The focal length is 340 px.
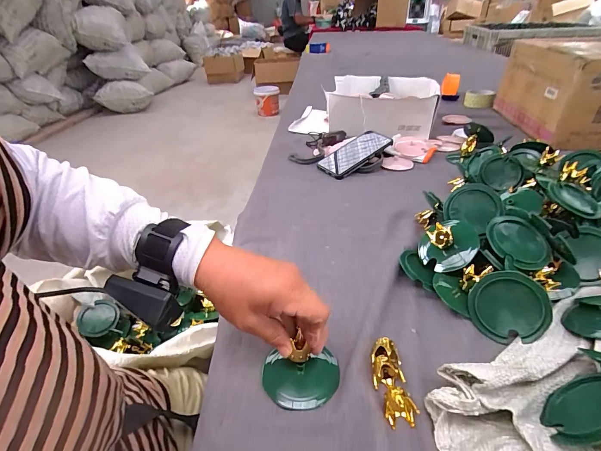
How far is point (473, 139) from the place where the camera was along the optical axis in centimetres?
77.9

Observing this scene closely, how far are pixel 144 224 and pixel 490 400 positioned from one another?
1.100 feet

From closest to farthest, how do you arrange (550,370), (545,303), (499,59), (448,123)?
(550,370) → (545,303) → (448,123) → (499,59)

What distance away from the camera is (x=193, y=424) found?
39.7cm

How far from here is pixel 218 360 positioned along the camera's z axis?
0.338m

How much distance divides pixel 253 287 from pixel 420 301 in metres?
0.225

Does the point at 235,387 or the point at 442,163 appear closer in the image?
the point at 235,387

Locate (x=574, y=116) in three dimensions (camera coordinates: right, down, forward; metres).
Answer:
(0.592, -0.235, 0.730)

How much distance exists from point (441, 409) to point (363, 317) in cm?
12.3

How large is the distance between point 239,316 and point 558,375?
29.4 centimetres

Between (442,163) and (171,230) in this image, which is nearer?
(171,230)

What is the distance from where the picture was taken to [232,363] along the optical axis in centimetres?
33.7

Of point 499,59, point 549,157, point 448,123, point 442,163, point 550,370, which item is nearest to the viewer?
point 550,370

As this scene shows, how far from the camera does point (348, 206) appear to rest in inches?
23.27

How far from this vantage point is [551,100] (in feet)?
2.550

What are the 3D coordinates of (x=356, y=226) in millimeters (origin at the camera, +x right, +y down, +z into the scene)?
(88, 1, 531)

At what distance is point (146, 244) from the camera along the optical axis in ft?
0.971

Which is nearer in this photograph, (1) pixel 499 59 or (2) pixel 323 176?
(2) pixel 323 176

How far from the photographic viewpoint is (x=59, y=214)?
0.294m

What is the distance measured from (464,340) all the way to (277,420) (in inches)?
8.22

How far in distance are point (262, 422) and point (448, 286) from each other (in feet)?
0.932

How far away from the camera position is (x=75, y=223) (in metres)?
0.295

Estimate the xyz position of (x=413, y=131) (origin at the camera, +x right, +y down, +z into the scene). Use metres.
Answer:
(0.276, -0.232, 0.827)
